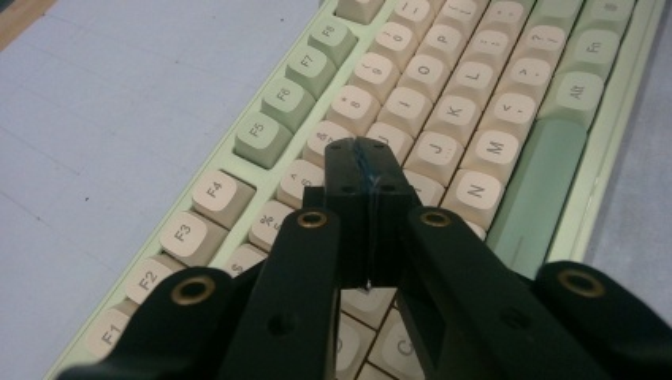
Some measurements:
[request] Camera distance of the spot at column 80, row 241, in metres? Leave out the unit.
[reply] 0.175
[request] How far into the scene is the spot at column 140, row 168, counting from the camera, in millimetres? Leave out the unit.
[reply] 188
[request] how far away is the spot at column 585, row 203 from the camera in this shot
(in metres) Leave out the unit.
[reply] 0.119
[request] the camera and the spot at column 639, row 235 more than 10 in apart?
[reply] Nope.
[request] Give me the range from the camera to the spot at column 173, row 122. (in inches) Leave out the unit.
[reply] 7.8
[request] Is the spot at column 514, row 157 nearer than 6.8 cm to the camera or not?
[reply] Nope.
